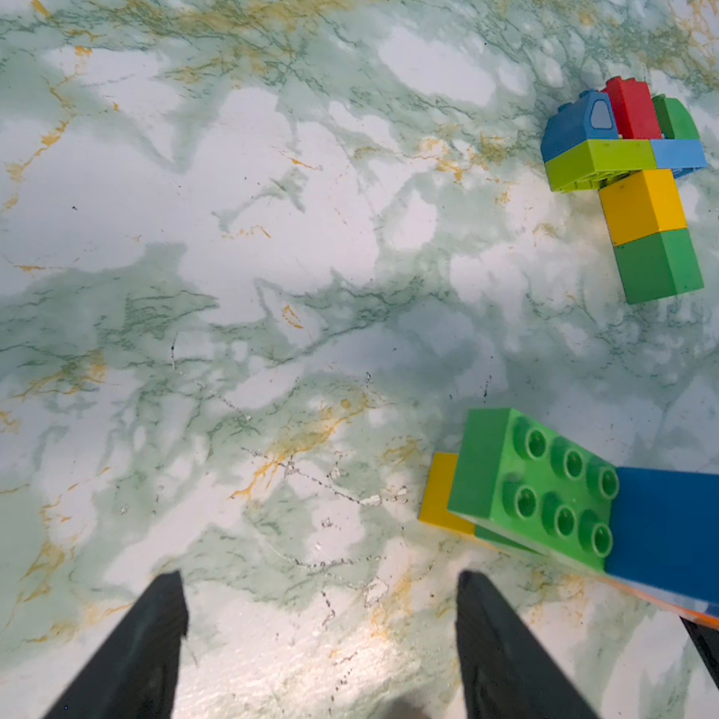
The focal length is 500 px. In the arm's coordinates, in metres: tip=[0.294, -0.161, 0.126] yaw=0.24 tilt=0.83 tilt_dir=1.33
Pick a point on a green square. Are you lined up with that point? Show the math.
Green square: at (533, 488)
Going straight down, the gripper lands at: (178, 524)
Gap right in the image: about 0.078 m
Gap up in the image: about 0.016 m
Image right, in the arm's axes = (cos(yaw), sin(yaw)) = (cos(0.24), sin(0.24)) = (0.971, 0.238)
Image up, in the arm's axes = (-sin(yaw), cos(yaw)) = (-0.238, 0.971)
Move = gap right * image right + gap up * image up = 0.078 * (0.971, 0.238) + 0.016 * (-0.238, 0.971) = (0.072, 0.034) m
Goal = tip + move = (0.294, -0.161) + (0.072, 0.034) = (0.366, -0.127) m
Distance to move = sqrt(0.072^2 + 0.034^2) = 0.080 m
Lined up (within 0.02 m)? 0.080 >= 0.02, so no
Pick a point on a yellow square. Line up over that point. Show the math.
Yellow square: at (641, 203)
Going straight down, the gripper lands at: (178, 524)
Gap right in the image: about 0.275 m
Gap up in the image: about 0.169 m
Image right, in the arm's axes = (cos(yaw), sin(yaw)) = (cos(0.24), sin(0.24)) = (0.971, 0.238)
Image up, in the arm's axes = (-sin(yaw), cos(yaw)) = (-0.238, 0.971)
Move = gap right * image right + gap up * image up = 0.275 * (0.971, 0.238) + 0.169 * (-0.238, 0.971) = (0.227, 0.230) m
Goal = tip + move = (0.294, -0.161) + (0.227, 0.230) = (0.521, 0.069) m
Distance to move = sqrt(0.227^2 + 0.230^2) = 0.323 m
Lined up before moving (within 0.02 m)? 0.323 >= 0.02, so no
